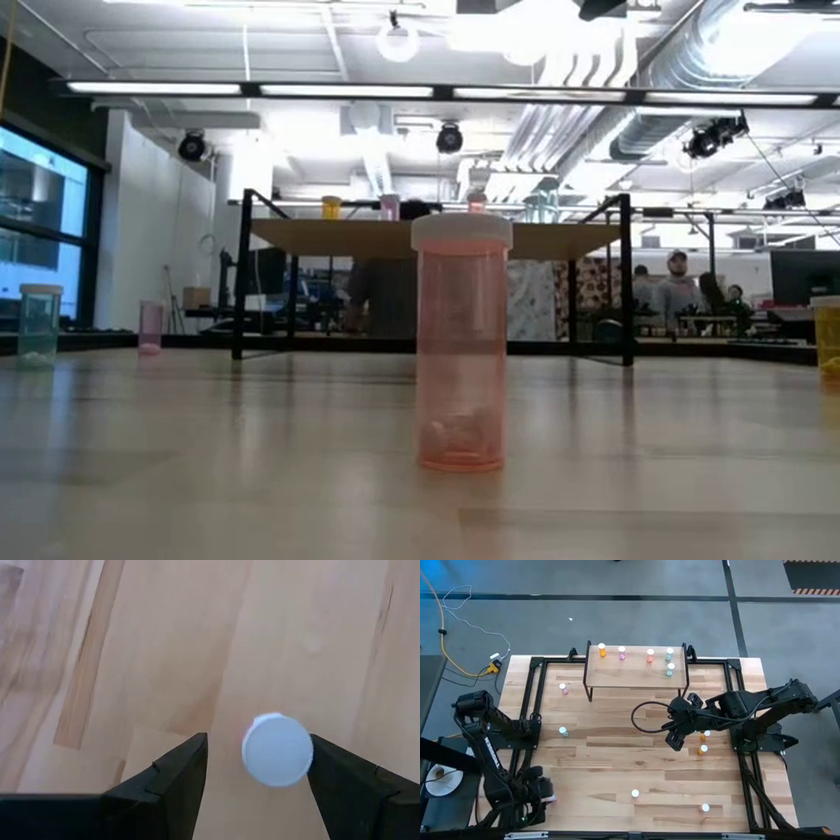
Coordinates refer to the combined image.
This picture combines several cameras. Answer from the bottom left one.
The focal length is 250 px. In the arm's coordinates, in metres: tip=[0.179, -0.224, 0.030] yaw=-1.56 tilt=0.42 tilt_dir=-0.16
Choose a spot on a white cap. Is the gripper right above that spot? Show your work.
White cap: at (277, 750)
Where the gripper would land: (260, 745)
Offset right in the picture ≈ 0.002 m
Offset up in the picture ≈ 0.000 m
Picture right, in the arm's axes = (cos(yaw), sin(yaw)) = (cos(-1.56), sin(-1.56)) = (0.011, -1.000)
Picture up, in the arm's axes = (-sin(yaw), cos(yaw)) = (1.000, 0.011)
Move = offset right × picture right + offset up × picture up = 0.002 × (0.011, -1.000) + 0.000 × (1.000, 0.011) = (0.000, -0.002) m
Target = tip + move = (0.179, -0.224) + (0.000, -0.002) = (0.179, -0.226) m
Length of the move = √(0.000² + (-0.002)²) = 0.002 m
Lined up (within 0.02 m)? 0.002 < 0.02, so yes
